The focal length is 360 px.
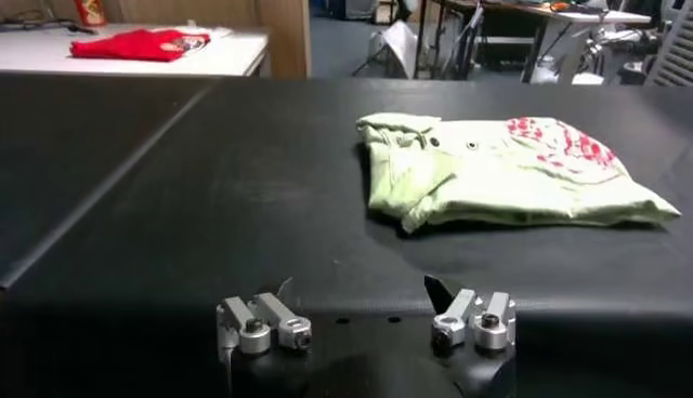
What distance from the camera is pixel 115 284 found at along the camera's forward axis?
0.275m

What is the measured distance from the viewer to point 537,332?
10.42 inches

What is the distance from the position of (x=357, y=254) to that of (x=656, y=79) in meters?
1.707

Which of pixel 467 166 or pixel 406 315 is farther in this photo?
pixel 467 166

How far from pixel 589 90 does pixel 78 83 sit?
0.987 metres

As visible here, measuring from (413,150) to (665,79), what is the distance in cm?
153.8

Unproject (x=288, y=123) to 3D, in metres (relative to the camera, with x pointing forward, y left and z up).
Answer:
(0.537, 0.089, 0.115)

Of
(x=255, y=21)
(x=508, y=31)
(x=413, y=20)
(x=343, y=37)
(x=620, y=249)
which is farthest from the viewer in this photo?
(x=343, y=37)

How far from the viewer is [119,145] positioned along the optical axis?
46.9cm

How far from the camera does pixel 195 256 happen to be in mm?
303

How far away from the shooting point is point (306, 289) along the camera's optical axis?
0.277 meters

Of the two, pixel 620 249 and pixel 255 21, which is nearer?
pixel 620 249

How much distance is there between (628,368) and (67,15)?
2.033 meters

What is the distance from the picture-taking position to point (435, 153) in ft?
1.246

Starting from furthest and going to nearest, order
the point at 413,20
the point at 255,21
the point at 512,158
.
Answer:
the point at 413,20
the point at 255,21
the point at 512,158

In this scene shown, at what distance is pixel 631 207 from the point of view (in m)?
0.335

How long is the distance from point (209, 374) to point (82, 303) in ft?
0.355

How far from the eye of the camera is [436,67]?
2400 millimetres

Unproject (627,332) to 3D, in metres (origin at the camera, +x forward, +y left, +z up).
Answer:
(0.259, -0.206, -0.097)

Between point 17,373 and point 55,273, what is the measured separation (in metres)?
0.079

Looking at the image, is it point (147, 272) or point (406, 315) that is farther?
point (147, 272)

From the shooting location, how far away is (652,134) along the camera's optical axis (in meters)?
0.532

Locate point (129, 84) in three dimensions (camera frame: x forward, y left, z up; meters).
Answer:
(0.669, 0.414, 0.218)
